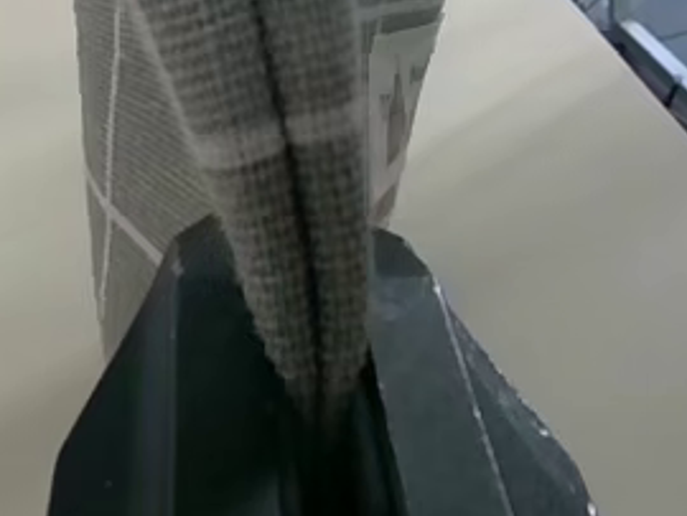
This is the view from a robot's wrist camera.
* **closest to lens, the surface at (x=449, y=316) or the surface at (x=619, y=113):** The surface at (x=449, y=316).
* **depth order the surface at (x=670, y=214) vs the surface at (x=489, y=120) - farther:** The surface at (x=489, y=120).
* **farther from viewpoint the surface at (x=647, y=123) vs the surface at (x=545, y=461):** The surface at (x=647, y=123).
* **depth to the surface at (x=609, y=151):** 33 centimetres.
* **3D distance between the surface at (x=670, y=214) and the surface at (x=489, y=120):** 9 centimetres.
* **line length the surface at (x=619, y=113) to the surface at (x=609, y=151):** 3 centimetres.
